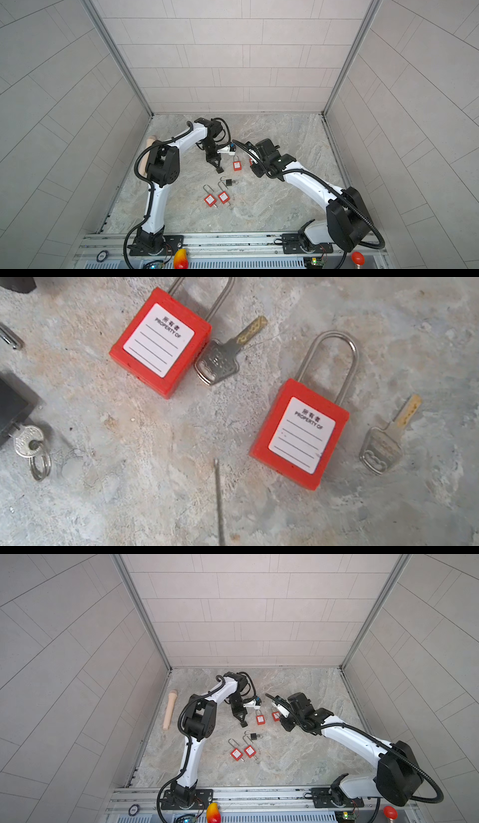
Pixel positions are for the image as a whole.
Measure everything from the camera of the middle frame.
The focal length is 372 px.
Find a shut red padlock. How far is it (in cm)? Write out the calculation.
Pixel: (159, 343)
Endpoints: (150, 295), (209, 336)
Span in pixels = √((209 - 150)² + (336 - 295)²) = 72 px
True span ≈ 4.0 cm
Depth = focal length · true span / span in pixels = 372 · 4.0 / 72 = 20.7 cm
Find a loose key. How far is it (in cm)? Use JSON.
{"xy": [226, 358], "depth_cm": 22.4}
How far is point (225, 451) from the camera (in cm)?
21.7
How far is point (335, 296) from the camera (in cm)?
23.8
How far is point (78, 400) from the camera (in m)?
0.22
